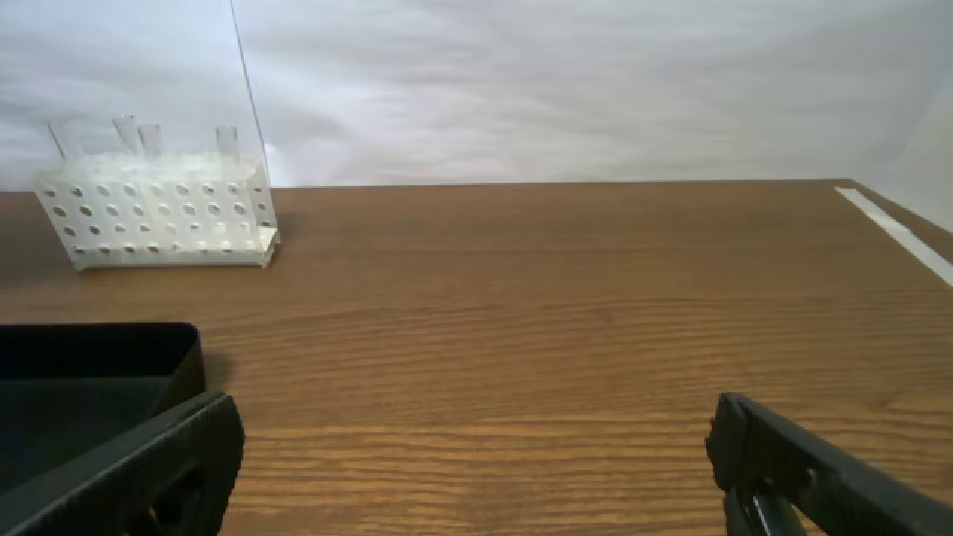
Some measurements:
Q: Would the gripper's fingertips need to travel more than 59cm in a straight line to reach the tray at pixel <90, 402>?
A: No
Q: Quick one: in the image, is the tray at pixel <90, 402> down or up from the rack at pixel <157, 209>?
A: Down
Q: Which horizontal direction in the frame should the gripper slide to get away from the rack at pixel <157, 209>?
A: Right
Q: Does a forward translation of 20cm leave the gripper's fingertips short of the point level with the rack at pixel <157, 209>?
A: Yes
